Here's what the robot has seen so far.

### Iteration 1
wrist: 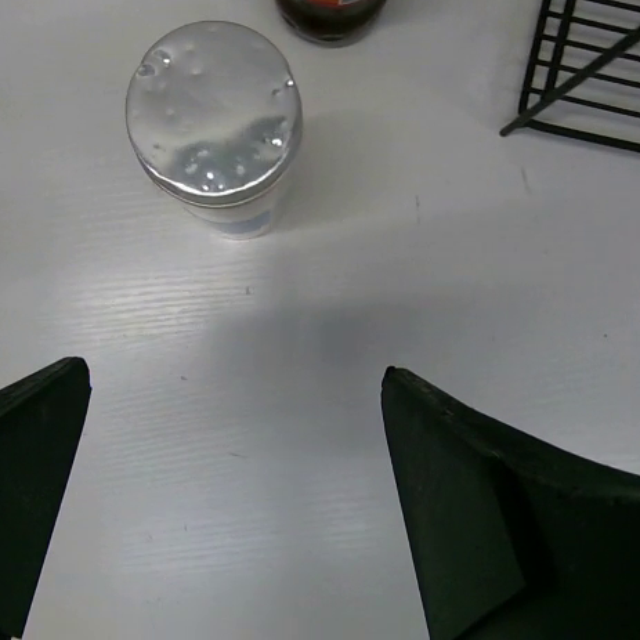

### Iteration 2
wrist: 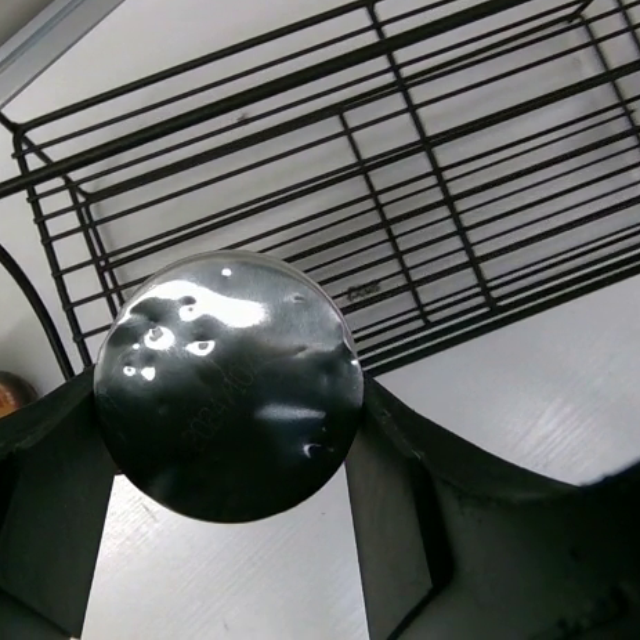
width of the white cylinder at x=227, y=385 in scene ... 5.5cm
